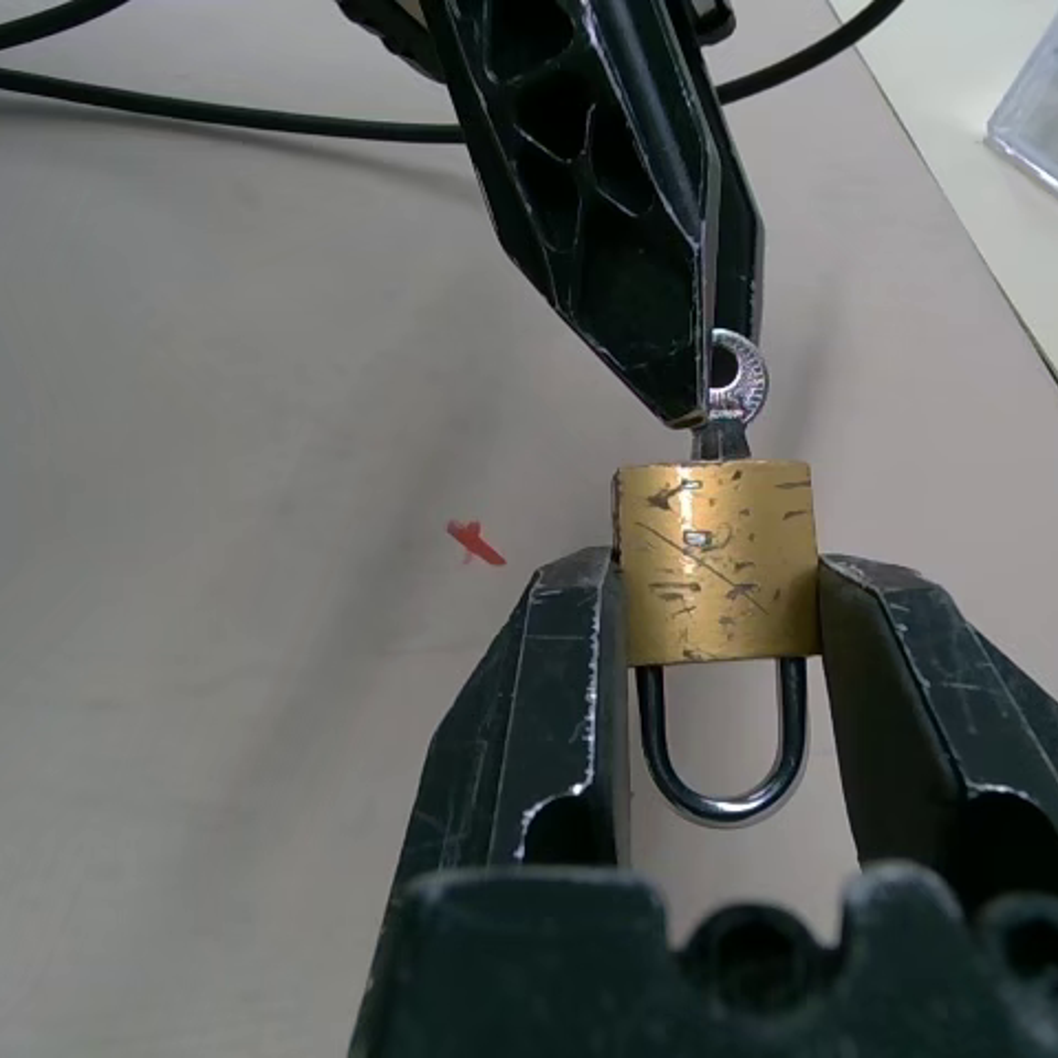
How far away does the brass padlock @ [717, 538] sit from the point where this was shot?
9.6 cm or so.
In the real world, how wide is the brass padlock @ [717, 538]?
Close to 2.2 cm.
